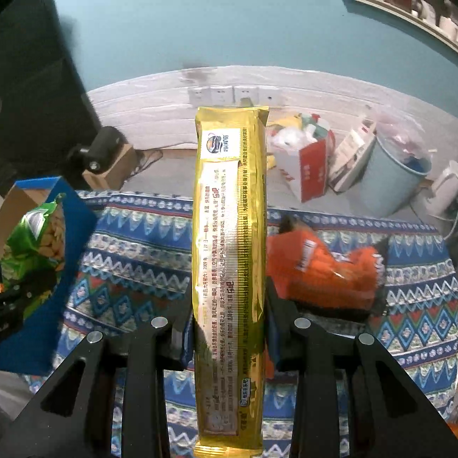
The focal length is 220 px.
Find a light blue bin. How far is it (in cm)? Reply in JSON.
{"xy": [391, 180], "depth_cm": 55.7}
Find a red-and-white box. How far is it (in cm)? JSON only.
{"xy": [307, 169], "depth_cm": 62.9}
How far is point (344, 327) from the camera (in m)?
0.20
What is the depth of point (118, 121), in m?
0.82
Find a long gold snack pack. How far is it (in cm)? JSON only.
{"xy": [230, 247], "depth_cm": 9.0}
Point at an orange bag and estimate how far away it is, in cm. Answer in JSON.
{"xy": [331, 275], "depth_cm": 19.5}
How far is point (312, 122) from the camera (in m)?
0.62
